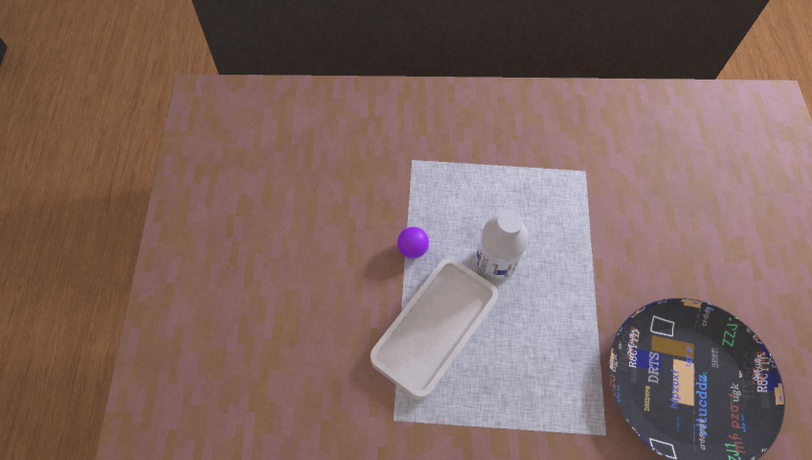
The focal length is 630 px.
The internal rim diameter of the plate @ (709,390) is 20.7 cm.
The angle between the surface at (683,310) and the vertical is 52 deg.
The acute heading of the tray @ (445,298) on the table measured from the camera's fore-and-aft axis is 34 deg.
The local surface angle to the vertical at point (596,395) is 90 deg.
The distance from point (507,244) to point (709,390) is 31.1 cm.
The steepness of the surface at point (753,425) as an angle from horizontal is 33 deg.
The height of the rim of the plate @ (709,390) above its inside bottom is 2.4 cm.
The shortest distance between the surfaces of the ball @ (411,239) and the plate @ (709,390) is 26.0 cm.
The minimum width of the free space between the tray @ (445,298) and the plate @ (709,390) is 15.0 cm.
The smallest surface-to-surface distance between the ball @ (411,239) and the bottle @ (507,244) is 6.4 cm.
